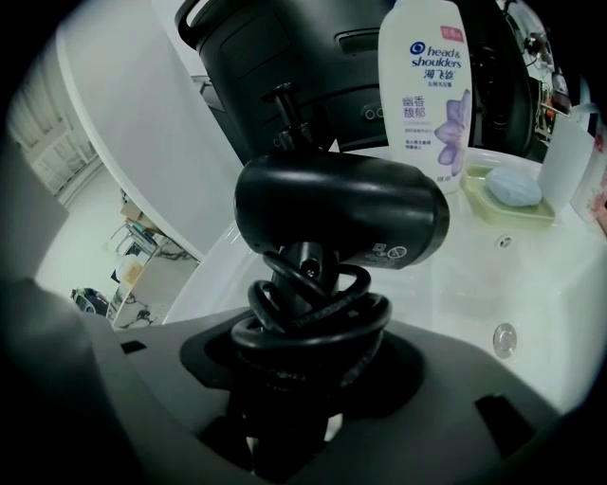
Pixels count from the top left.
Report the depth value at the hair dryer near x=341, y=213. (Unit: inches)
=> 3.2 inches
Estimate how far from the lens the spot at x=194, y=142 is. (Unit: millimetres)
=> 238 millimetres
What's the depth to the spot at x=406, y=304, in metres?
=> 0.092 metres
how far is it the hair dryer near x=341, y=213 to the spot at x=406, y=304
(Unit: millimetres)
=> 88 millimetres
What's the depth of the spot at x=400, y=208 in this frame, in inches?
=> 2.9 inches
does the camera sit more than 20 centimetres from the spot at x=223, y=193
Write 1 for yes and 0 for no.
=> 1
